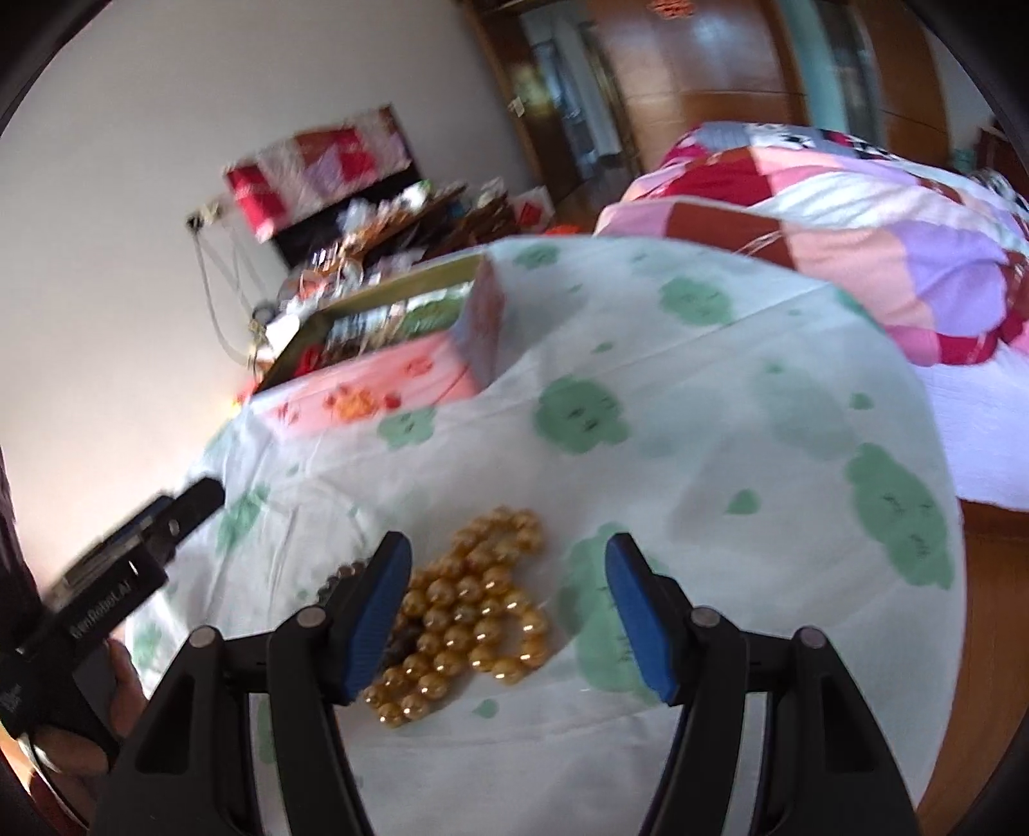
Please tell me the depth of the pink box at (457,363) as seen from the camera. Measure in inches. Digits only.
9.2

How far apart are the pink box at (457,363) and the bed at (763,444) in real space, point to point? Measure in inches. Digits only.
6.8

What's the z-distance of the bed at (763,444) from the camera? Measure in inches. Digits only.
5.6

